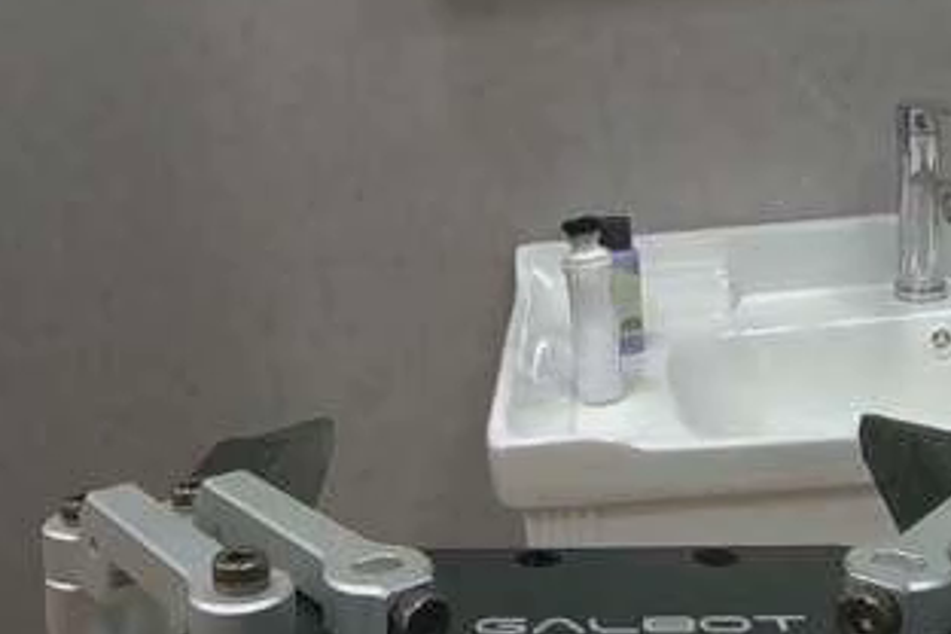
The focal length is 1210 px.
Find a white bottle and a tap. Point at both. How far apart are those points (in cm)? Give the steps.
White bottle: pixel (589, 266), depth ≈ 92.2 cm
Tap: pixel (937, 199), depth ≈ 112.6 cm
Difference in the image plane ≈ 33.8 cm
Depth difference = 112.6 - 92.2 = 20.4 cm
Straight-line distance = √(difference in the image plane² + depth difference²) = √(33.8² + 20.4²) = 39.5 cm
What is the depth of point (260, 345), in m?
1.253
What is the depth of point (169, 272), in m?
1.244
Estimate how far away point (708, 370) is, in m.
1.060
